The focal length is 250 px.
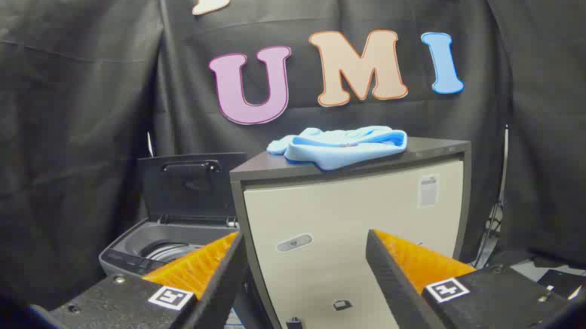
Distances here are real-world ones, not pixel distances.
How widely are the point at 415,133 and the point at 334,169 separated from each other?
617 mm

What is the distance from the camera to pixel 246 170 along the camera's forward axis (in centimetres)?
34.8

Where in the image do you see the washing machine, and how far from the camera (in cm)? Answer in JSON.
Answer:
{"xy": [164, 245], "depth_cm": 60.9}

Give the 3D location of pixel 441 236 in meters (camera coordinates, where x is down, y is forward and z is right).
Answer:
(0.164, 0.385, 0.270)

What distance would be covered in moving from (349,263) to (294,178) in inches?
7.99

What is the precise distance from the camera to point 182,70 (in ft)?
2.65

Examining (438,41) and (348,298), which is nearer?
(348,298)

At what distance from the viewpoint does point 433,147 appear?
34.9cm

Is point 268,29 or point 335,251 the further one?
point 268,29

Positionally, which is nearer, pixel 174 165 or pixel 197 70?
pixel 174 165

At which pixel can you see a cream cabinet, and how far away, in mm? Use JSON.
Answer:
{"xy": [348, 260], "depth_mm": 387}

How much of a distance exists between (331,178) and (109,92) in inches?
29.30

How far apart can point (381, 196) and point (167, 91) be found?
84.3 centimetres

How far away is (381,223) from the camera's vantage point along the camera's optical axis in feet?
1.21

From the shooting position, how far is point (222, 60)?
78.8cm

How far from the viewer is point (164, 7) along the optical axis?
2.426 feet

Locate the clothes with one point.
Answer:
[339, 144]

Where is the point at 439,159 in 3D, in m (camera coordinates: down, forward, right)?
(-0.003, 0.352, 0.236)

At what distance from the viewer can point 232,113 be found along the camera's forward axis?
83.2 cm

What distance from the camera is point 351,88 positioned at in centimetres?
77.2
